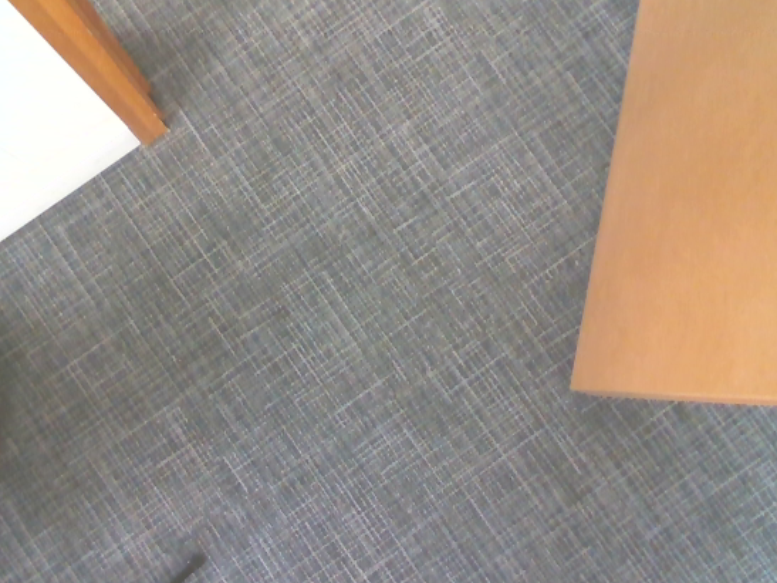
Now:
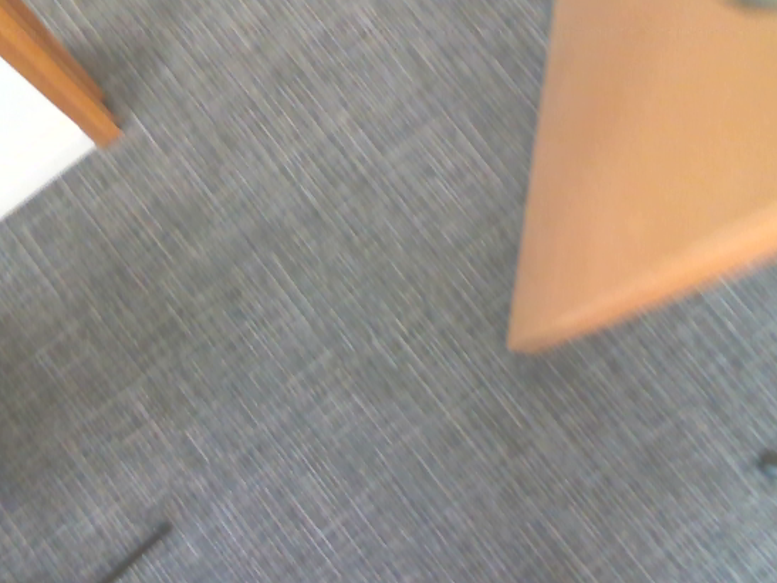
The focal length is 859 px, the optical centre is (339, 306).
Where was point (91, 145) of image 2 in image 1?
[136, 144]
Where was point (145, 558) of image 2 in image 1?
out of view
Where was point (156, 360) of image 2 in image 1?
[196, 379]
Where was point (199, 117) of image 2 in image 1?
[253, 120]
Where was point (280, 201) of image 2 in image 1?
[336, 216]
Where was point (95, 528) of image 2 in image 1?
[124, 556]
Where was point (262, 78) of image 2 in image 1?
[322, 82]
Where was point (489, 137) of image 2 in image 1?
[564, 160]
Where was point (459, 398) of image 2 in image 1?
[516, 438]
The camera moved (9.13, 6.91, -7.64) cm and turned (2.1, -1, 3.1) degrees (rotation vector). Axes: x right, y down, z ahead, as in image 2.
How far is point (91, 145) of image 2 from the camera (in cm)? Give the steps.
Same point in image 1: (136, 144)
Lens distortion: small
Without the rotation = (136, 144) rotated by (-2.1, 1, -3.1) degrees = (145, 188)
Disparity in x = 145 - 91 = 54 px
Pixels from centre = 145 - 339 = -194 px
Depth = (focal length * move right - pixels from centre * move ahead) / disparity = (859 * 9.13 - (-194) * (-7.64)) / 54 = (7842.67 - 1482.16) / 54 = 6360.51 / 54 = 117.8 cm
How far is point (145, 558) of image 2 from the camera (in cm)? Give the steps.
Same point in image 1: out of view, so can't triangulate
Depth: about 114.2 cm
